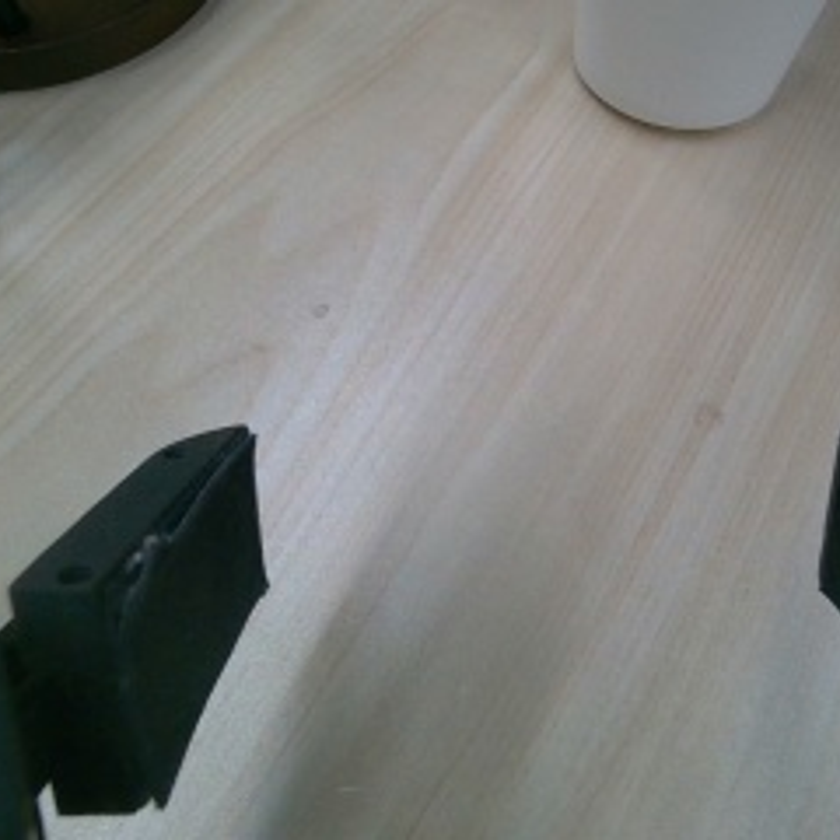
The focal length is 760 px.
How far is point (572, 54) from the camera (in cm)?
20.0
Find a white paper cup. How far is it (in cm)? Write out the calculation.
Pixel: (684, 61)
Edges: (579, 64), (789, 64)
Apparent size = 789 - 579 = 210 px
True size ≈ 5.0 cm
Depth = focal length · true size / apparent size = 760 · 5.0 / 210 = 18.1 cm
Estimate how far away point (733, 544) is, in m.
0.149
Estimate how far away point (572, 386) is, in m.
0.160
